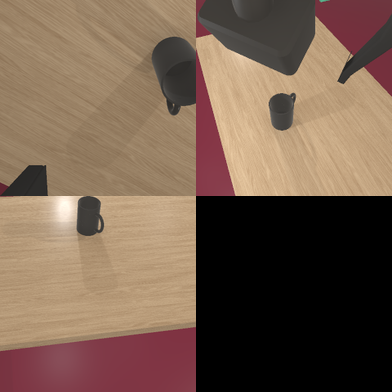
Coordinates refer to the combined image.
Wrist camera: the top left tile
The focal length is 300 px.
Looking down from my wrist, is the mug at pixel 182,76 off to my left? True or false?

False

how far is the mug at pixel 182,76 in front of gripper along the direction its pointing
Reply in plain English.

I'd say 37.1 centimeters.

